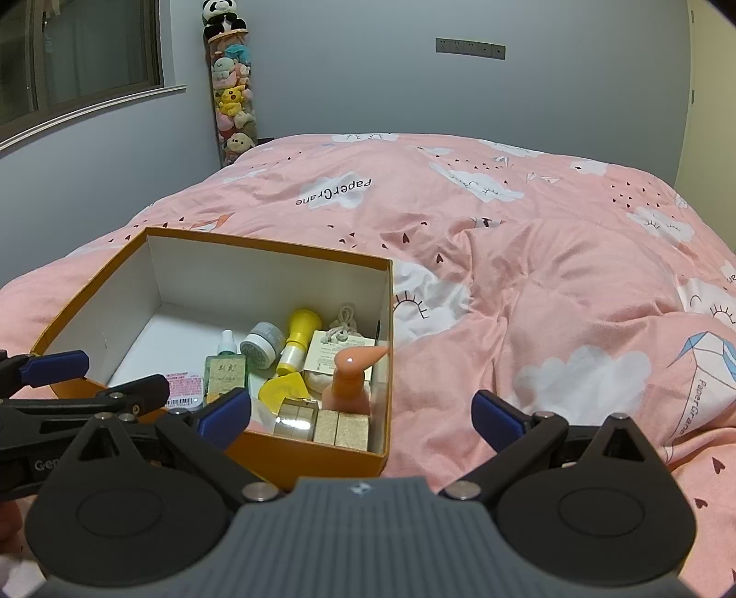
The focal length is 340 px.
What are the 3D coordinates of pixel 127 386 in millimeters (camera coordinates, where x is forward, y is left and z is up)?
(136, 113, -37)

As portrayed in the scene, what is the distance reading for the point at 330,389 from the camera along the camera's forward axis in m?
0.284

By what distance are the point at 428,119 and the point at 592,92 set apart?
1.102m

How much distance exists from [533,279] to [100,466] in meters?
0.408

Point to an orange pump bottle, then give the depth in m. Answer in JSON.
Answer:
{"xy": [350, 380], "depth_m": 0.264}

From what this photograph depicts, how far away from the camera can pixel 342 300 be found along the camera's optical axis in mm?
383

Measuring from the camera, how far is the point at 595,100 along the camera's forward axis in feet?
4.850

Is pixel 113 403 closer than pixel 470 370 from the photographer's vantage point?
Yes

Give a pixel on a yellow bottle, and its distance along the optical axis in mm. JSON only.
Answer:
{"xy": [297, 341], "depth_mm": 365}

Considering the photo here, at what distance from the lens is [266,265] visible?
1.189 feet

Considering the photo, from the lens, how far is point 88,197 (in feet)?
3.720

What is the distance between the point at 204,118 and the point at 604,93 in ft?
8.333

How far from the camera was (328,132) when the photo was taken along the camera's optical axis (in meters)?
2.003

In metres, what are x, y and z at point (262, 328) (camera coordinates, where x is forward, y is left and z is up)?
(0.351, 0.104, -0.020)

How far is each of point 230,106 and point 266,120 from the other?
289 millimetres

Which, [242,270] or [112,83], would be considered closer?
[242,270]

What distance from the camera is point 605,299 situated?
26.6 cm

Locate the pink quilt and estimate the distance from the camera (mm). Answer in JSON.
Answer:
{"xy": [529, 276], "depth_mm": 377}

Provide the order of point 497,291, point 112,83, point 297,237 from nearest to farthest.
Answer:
point 497,291, point 297,237, point 112,83

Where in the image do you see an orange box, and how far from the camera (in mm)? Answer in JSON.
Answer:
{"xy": [318, 456], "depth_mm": 187}

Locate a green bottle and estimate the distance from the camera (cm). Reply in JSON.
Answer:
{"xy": [226, 368], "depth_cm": 31.5}

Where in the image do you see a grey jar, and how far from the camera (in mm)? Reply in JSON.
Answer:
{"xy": [262, 345], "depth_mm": 337}

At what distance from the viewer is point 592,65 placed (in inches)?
53.00
